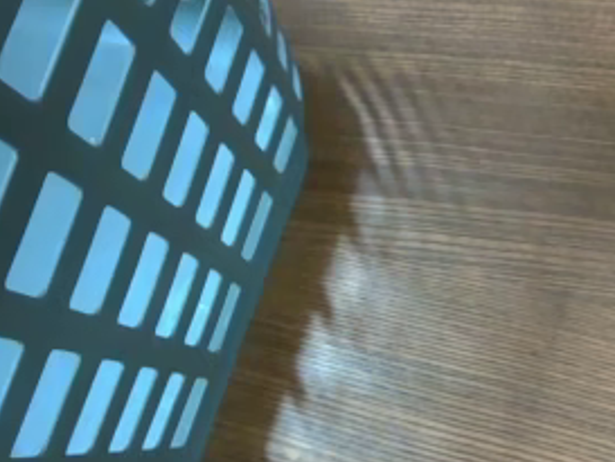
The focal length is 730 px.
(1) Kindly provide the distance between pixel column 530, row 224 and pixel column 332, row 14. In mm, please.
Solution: 146
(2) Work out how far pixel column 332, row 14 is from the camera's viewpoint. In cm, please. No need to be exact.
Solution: 37
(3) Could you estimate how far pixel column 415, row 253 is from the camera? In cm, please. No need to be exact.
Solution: 31
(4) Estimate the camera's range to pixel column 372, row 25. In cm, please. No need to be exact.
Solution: 36
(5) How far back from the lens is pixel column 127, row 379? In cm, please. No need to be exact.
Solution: 22
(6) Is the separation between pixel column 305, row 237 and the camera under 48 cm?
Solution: yes
